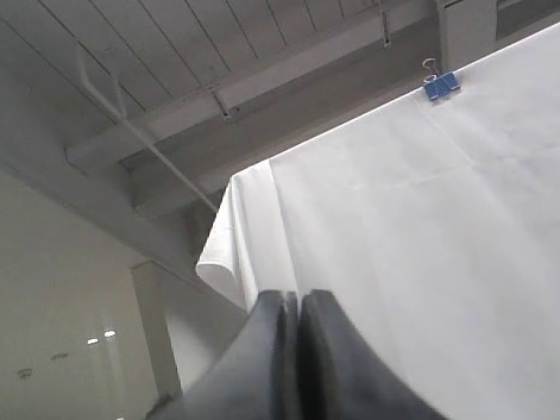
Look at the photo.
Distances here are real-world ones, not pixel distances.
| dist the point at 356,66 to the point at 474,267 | 4.29 m |
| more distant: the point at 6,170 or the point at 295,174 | the point at 6,170 |
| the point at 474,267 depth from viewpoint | 0.78 m |
